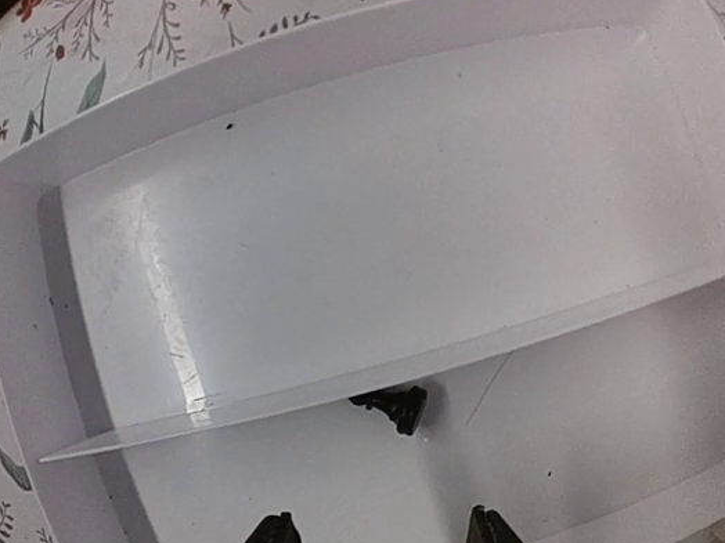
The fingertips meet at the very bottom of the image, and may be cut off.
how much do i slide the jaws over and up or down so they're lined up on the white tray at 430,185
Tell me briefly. Correction is 1.8 centimetres right and 5.5 centimetres up.
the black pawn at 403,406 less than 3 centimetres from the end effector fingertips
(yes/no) no
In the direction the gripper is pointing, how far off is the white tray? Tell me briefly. Around 8.8 centimetres forward.
